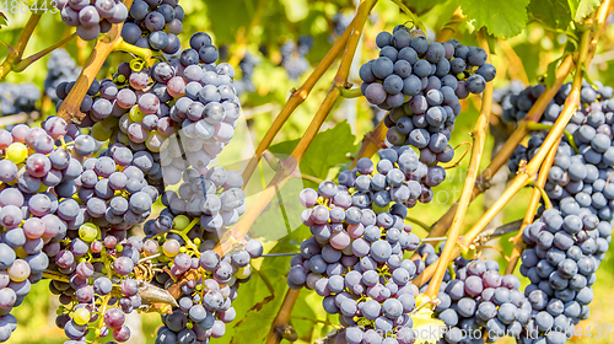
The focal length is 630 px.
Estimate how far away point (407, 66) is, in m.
0.418
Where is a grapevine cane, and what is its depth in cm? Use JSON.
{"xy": [468, 181], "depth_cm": 46.9}
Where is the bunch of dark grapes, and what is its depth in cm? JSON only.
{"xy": [167, 108], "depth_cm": 39.7}
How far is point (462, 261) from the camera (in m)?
0.490
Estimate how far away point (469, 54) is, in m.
0.441
